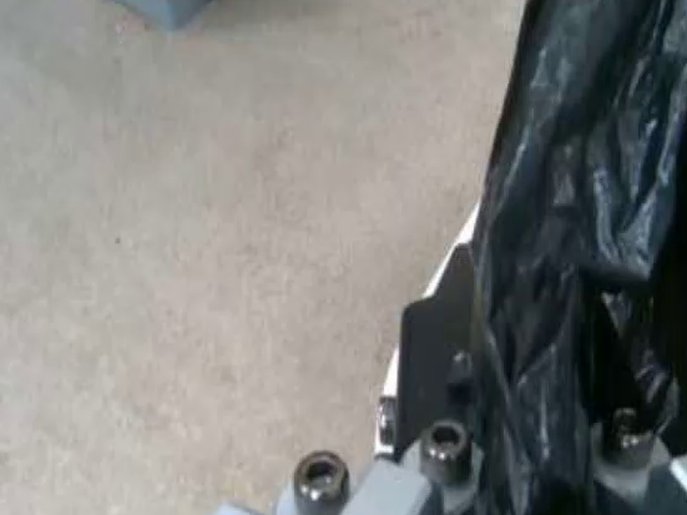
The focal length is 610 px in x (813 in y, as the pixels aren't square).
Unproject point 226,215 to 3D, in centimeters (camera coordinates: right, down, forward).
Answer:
(-10.4, -2.8, 57.4)

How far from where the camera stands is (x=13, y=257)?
57.3cm

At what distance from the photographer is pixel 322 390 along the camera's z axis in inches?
19.12

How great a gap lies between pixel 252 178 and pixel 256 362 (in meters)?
0.15

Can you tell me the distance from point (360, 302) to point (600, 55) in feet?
1.37

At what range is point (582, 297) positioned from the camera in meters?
0.10

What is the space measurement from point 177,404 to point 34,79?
1.110ft

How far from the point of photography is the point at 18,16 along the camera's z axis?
2.347 ft

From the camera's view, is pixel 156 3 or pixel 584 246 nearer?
pixel 584 246

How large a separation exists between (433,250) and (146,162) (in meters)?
0.28

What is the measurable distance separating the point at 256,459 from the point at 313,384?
6.1cm

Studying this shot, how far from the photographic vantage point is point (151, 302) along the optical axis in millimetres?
539

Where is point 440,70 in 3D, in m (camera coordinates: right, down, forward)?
(0.103, -0.145, 0.634)

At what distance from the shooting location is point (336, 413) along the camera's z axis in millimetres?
475

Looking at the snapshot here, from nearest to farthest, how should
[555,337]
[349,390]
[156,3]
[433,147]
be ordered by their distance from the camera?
[555,337]
[349,390]
[433,147]
[156,3]

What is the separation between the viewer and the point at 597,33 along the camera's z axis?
10.8 cm

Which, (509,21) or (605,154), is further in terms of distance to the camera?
(509,21)

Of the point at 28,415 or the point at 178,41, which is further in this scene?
the point at 178,41

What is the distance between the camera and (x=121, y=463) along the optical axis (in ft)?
1.56

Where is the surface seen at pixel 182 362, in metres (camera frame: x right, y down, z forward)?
(-0.128, 0.064, 0.511)

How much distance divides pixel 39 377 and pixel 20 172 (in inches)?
6.91

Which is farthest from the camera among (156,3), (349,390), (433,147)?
(156,3)

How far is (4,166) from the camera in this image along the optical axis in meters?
0.62
